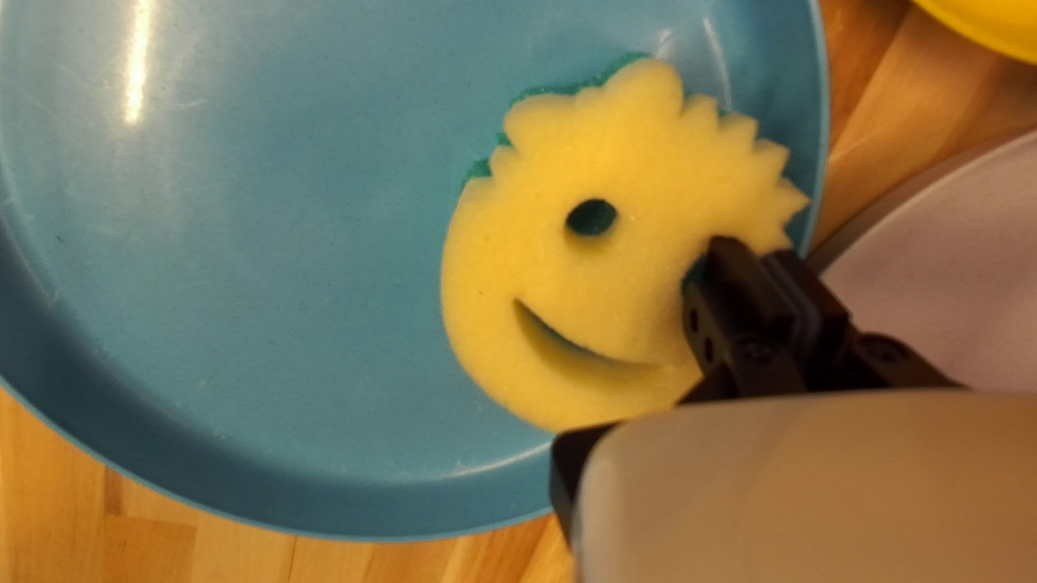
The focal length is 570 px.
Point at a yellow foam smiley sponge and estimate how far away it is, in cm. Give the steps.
Position in the image: (632, 175)
Endpoints: (498, 401), (704, 96)
Apparent span = sqrt((704 - 498)^2 + (401 - 96)^2) = 368 px
Real span ≈ 9.9 cm
Distance = focal length * real span / apparent span = 570 * 9.9 / 368 = 15.3 cm
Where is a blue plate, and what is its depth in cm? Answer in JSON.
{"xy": [246, 136], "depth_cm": 16.6}
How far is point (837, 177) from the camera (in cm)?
19.0
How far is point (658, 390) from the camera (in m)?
0.166
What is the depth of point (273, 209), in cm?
17.6
